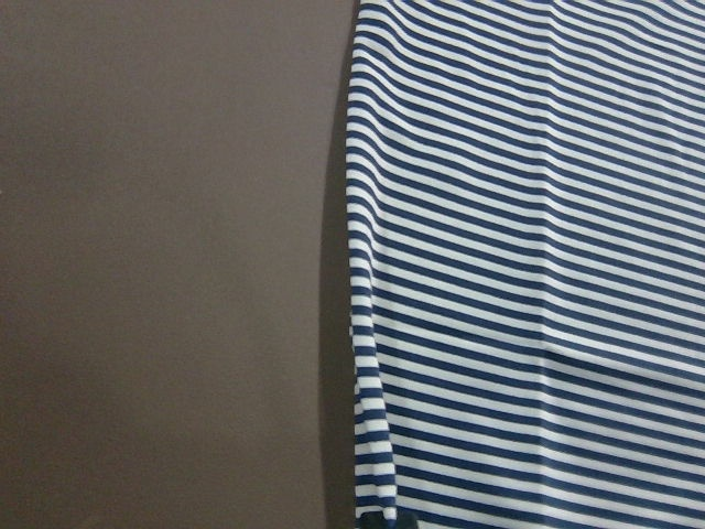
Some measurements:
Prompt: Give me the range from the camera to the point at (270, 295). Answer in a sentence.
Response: The point at (270, 295) appears at a camera distance of 17.7 cm.

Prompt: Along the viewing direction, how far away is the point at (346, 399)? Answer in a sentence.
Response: The distance from the camera to the point at (346, 399) is 17.6 cm.

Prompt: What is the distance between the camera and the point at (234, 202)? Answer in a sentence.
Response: From the viewpoint of this photo, the point at (234, 202) is 18.1 cm away.

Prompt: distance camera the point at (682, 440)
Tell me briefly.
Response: The point at (682, 440) sits 20.6 cm from the camera.

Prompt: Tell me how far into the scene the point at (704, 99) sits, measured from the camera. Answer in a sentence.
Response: Looking through the camera, the point at (704, 99) is about 25.3 cm away.

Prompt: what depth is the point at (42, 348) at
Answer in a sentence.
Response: The image puts the point at (42, 348) at a depth of 15.9 cm.

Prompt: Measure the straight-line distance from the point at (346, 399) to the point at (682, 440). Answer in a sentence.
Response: Measured in 3D, the distance from the point at (346, 399) to the point at (682, 440) is 14.1 cm.

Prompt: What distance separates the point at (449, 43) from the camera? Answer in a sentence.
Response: Looking through the camera, the point at (449, 43) is about 22.6 cm away.

